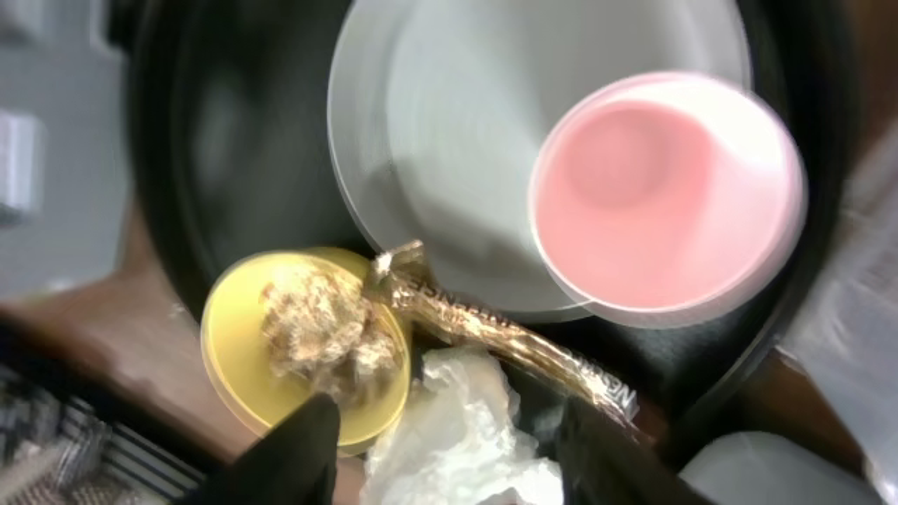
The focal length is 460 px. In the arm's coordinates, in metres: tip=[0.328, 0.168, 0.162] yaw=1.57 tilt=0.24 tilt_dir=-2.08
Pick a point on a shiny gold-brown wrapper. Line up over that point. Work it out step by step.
Shiny gold-brown wrapper: pixel (400, 286)
Going straight down, the gripper lands at: (509, 226)
Error right in the image ≈ -0.048 m
Error up in the image ≈ -0.022 m
Image right, in the arm's axes = (cos(yaw), sin(yaw)) = (cos(1.57), sin(1.57)) = (0.001, 1.000)
Image up, in the arm's axes = (-sin(yaw), cos(yaw)) = (-1.000, 0.001)
Move = error right × image right + error up × image up = -0.048 × (0.001, 1.000) + (-0.022) × (-1.000, 0.001) = (0.022, -0.048) m
Goal = tip + move = (0.328, 0.168) + (0.022, -0.048) = (0.350, 0.120) m
Length of the move = √(0.022² + (-0.048)²) = 0.053 m
Lined up before moving (within 0.02 m)? 0.053 ≥ 0.02, so no
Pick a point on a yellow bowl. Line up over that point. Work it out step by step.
Yellow bowl: pixel (260, 394)
Going straight down, the gripper lands at: (509, 226)
Error right in the image ≈ -0.139 m
Error up in the image ≈ -0.103 m
Image right, in the arm's axes = (cos(yaw), sin(yaw)) = (cos(1.57), sin(1.57)) = (0.001, 1.000)
Image up, in the arm's axes = (-sin(yaw), cos(yaw)) = (-1.000, 0.001)
Move = error right × image right + error up × image up = -0.139 × (0.001, 1.000) + (-0.103) × (-1.000, 0.001) = (0.103, -0.139) m
Goal = tip + move = (0.328, 0.168) + (0.103, -0.139) = (0.431, 0.029) m
Length of the move = √(0.103² + (-0.139)²) = 0.173 m
Lined up before moving (within 0.02 m)? 0.173 ≥ 0.02, so no
